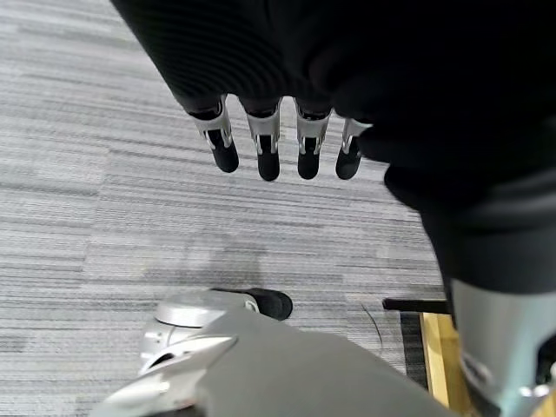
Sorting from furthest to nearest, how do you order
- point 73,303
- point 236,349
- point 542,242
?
point 73,303 > point 236,349 > point 542,242

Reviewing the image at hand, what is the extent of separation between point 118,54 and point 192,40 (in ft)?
2.482

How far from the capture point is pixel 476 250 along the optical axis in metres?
0.065

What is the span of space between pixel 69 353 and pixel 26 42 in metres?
0.675

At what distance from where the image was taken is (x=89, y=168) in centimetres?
54.8

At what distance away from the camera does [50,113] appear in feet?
1.846

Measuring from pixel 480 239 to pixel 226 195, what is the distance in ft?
1.851

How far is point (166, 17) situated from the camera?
6.8cm

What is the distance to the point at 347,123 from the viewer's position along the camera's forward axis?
5.98 inches

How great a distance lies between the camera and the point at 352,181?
0.674 m

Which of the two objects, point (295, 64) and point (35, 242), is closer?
point (295, 64)

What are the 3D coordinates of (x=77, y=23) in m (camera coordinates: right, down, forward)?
(-0.487, -0.474, 0.638)

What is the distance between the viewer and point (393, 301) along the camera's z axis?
1.886 ft

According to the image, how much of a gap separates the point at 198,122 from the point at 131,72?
0.657 meters

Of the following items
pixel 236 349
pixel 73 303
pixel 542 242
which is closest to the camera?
pixel 542 242

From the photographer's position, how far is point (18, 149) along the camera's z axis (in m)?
0.529

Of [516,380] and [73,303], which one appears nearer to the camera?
[516,380]

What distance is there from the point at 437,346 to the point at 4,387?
0.744 meters

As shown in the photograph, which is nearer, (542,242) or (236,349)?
(542,242)

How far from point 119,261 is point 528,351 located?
581mm

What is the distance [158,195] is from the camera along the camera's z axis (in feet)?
1.846

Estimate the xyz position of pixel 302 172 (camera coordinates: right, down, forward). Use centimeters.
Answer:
(1.4, -3.9, 20.5)

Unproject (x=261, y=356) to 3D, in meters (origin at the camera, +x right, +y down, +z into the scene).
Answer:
(-0.012, 0.072, 0.148)
